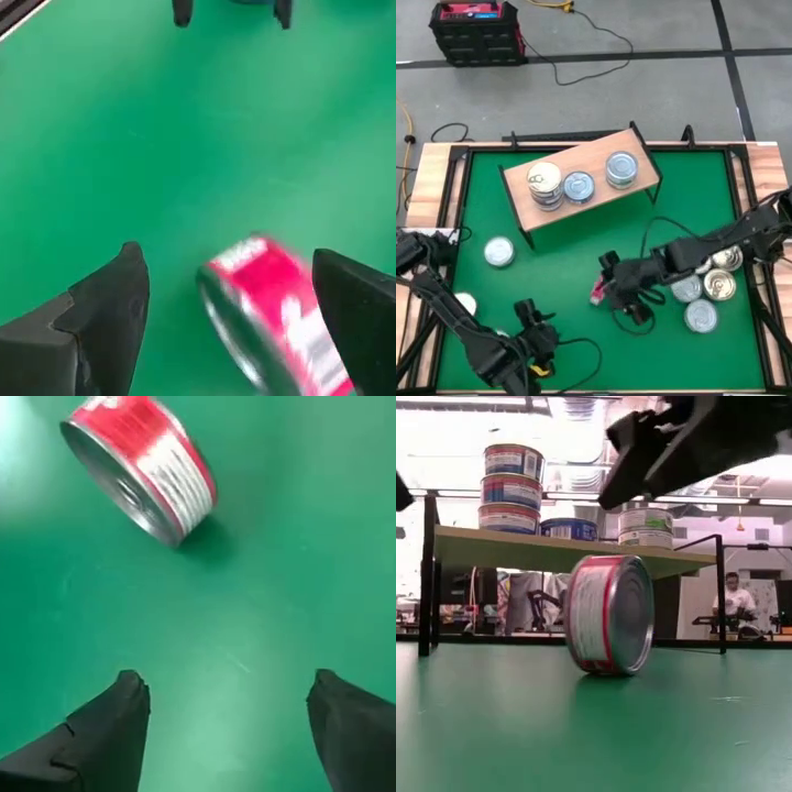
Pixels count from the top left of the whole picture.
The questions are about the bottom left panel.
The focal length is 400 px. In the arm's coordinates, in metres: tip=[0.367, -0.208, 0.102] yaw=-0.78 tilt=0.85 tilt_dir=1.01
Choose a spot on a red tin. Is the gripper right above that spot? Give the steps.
Red tin: pixel (143, 464)
Going straight down, the gripper lands at: (259, 747)
Error right in the image ≈ -0.033 m
Error up in the image ≈ 0.109 m
Image right, in the arm's axes = (cos(yaw), sin(yaw)) = (cos(-0.78), sin(-0.78)) = (0.711, -0.703)
Image up, in the arm's axes = (-sin(yaw), cos(yaw)) = (0.703, 0.711)
Move = error right · image right + error up · image up = -0.033 · (0.711, -0.703) + 0.109 · (0.703, 0.711) = (0.053, 0.101) m
Goal = tip + move = (0.367, -0.208) + (0.053, 0.101) = (0.420, -0.107) m
Length of the move = √(0.053² + 0.101²) = 0.114 m
Lined up (within 0.02 m)? 0.114 ≥ 0.02, so no
